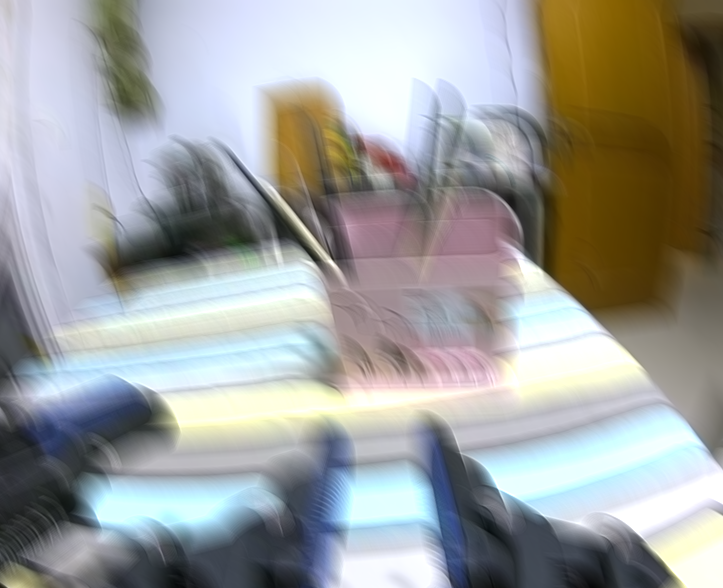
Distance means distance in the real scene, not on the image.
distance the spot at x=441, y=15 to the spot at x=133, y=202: 1.71 m
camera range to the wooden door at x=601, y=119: 1.33 m
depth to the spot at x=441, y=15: 1.49 m
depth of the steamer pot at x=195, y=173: 1.46 m
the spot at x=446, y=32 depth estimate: 1.53 m
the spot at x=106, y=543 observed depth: 0.19 m
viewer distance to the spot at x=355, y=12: 1.49 m
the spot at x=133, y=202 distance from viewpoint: 1.67 m
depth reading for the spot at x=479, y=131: 1.46 m
